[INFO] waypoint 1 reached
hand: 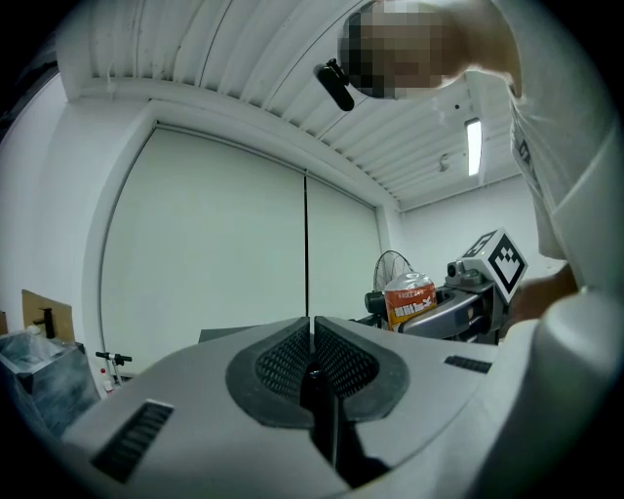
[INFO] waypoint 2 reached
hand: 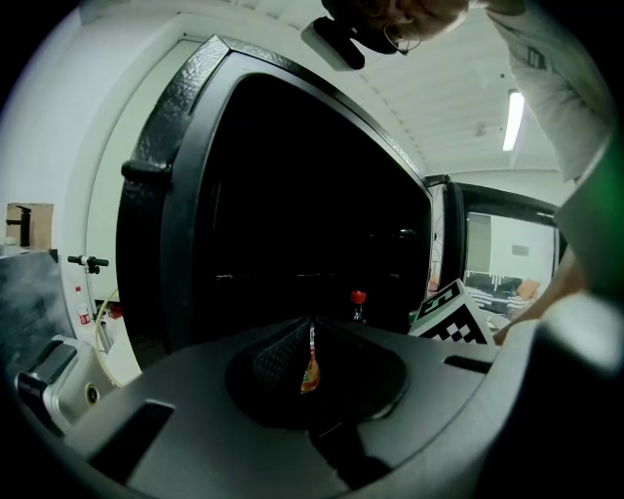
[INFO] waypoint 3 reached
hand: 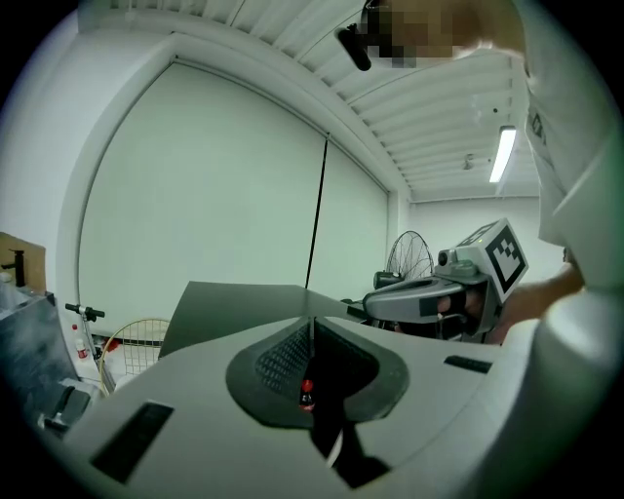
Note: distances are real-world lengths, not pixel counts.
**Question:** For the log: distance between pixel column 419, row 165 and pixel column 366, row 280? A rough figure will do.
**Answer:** 7 feet

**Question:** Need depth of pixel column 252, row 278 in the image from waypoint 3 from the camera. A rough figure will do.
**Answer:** 3 feet

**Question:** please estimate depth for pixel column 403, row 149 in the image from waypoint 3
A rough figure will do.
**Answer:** 6 feet

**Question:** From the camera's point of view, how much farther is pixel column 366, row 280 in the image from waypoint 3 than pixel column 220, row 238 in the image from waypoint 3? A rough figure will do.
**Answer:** 4 feet

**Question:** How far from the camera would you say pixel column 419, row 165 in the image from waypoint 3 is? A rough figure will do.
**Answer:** 6 feet

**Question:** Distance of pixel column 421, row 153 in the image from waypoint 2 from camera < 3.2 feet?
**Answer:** nope

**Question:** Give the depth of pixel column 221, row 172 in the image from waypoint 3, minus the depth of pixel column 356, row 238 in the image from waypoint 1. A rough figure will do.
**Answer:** -4 feet

